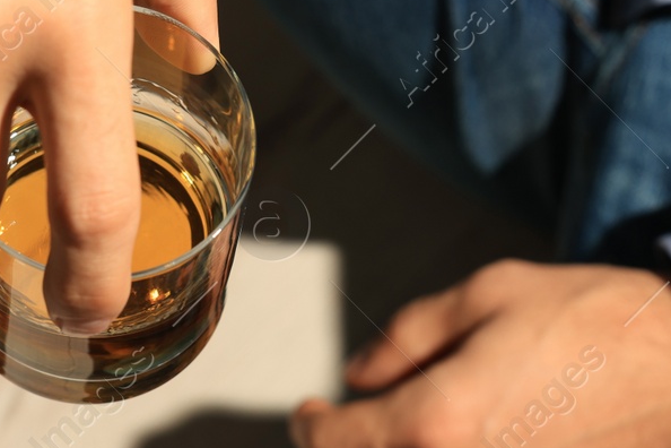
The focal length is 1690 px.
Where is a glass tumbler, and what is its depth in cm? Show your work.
Pixel: (164, 242)
Endpoints: (45, 394), (218, 54)
Apparent size = sqrt((218 - 45)^2 + (394 - 54)^2) = 381 px
Physical size ≈ 9.4 cm
Depth = focal length * physical size / apparent size = 1690 * 9.4 / 381 = 41.7 cm
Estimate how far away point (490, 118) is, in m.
0.62
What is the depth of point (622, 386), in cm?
54.7
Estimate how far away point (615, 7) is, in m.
0.60
